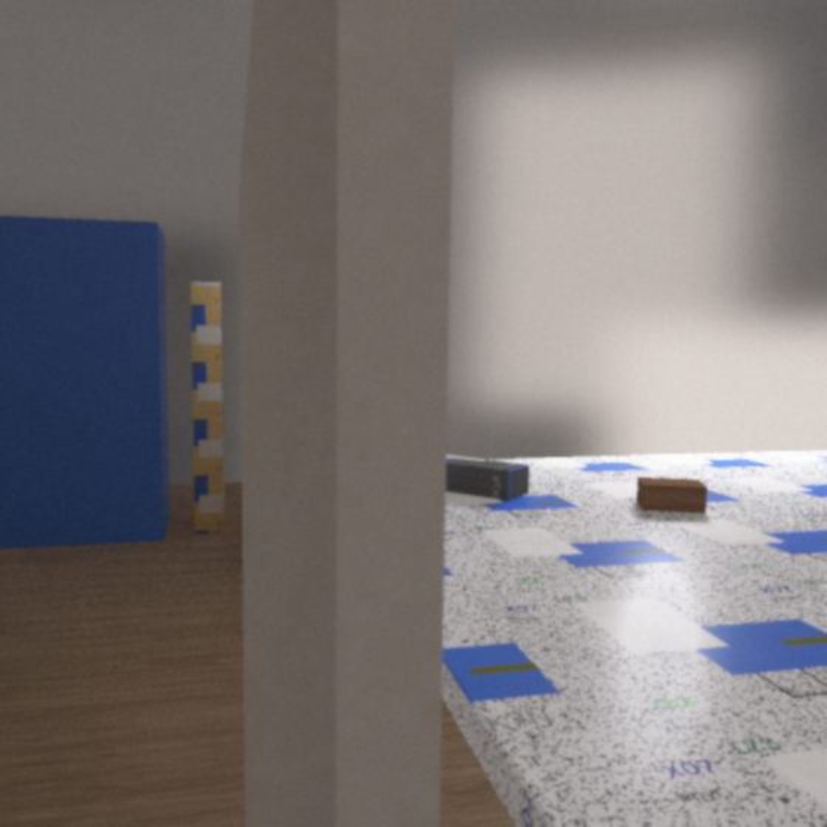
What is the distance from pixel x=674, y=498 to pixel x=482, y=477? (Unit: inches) around 9.6 inches
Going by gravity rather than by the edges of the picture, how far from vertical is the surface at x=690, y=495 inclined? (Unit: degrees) around 1°
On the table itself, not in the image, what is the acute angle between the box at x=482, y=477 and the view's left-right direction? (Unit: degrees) around 33°
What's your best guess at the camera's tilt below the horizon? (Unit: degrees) around 6°
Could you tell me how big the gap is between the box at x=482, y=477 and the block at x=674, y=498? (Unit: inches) around 5.6 inches
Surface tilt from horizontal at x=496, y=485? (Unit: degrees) around 90°
